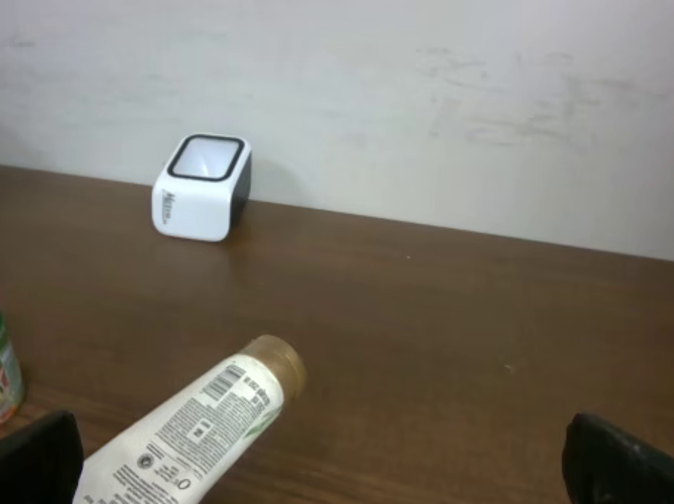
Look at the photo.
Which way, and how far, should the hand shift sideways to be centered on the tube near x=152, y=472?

left: 3.3 in

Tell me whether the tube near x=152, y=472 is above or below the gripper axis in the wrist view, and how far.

down: 4.9 in

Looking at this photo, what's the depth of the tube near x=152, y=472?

9.4 in

